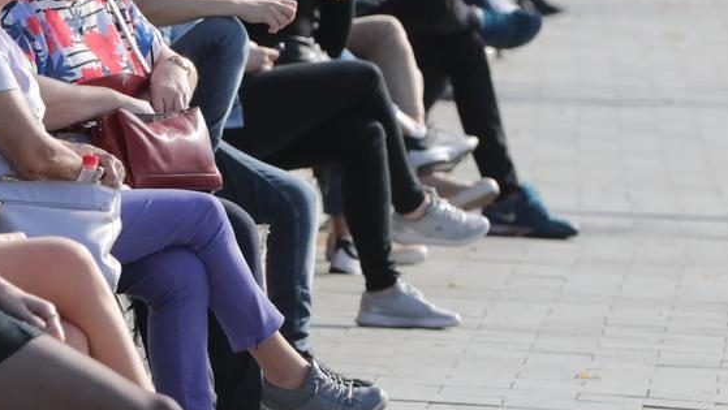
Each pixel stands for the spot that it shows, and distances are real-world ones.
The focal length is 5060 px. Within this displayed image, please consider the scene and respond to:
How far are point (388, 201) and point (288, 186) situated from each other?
2062 millimetres

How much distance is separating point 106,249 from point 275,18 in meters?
3.60

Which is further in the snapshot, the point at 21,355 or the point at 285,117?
the point at 285,117

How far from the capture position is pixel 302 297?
1394 cm

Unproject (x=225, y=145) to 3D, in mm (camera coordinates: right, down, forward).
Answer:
(-395, -172, 14504)

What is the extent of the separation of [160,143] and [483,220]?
19.3ft

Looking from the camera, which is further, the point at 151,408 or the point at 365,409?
the point at 365,409

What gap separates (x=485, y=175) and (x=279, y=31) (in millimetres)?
5345

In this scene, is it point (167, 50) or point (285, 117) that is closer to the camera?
point (167, 50)

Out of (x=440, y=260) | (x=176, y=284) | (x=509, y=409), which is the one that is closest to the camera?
(x=176, y=284)

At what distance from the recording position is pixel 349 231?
17210 millimetres

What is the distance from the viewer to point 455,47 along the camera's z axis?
66.8ft

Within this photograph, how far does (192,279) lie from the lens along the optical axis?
11485 millimetres

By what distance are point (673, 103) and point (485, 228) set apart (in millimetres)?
14819

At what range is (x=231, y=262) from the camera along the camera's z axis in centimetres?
1163

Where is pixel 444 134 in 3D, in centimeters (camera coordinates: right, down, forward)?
(31, -27, 1919)

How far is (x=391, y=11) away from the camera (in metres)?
19.9

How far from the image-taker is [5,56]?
11326 millimetres

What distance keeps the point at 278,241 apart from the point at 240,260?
235cm

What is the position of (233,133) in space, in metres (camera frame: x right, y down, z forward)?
(-0.40, -0.22, 15.65)

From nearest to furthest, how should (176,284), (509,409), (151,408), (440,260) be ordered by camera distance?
(151,408) < (176,284) < (509,409) < (440,260)

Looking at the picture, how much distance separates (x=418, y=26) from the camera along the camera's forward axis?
20068mm

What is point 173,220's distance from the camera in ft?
37.6
